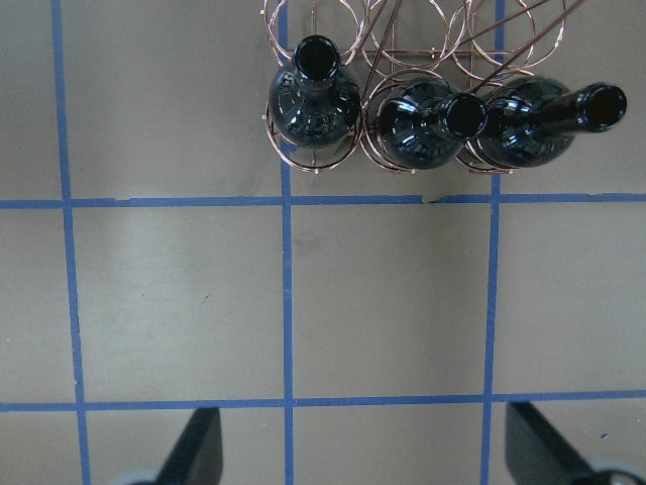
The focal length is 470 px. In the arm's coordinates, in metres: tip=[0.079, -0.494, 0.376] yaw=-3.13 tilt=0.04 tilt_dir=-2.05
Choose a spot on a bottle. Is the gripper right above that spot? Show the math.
Bottle: at (315, 101)
Where the gripper would land: (331, 272)
Gap right in the image ~ -0.014 m
Gap up in the image ~ 0.147 m
Image right, in the arm's axes = (cos(yaw), sin(yaw)) = (cos(-3.13), sin(-3.13)) = (-1.000, -0.012)
Image up, in the arm's axes = (-sin(yaw), cos(yaw)) = (0.012, -1.000)
Move = gap right * image right + gap up * image up = -0.014 * (-1.000, -0.012) + 0.147 * (0.012, -1.000) = (0.016, -0.147) m
Goal = tip + move = (0.079, -0.494) + (0.016, -0.147) = (0.095, -0.641) m
Distance to move = sqrt(0.016**2 + (-0.147)**2) = 0.148 m
Lined up (within 0.02 m)? 0.148 >= 0.02, so no
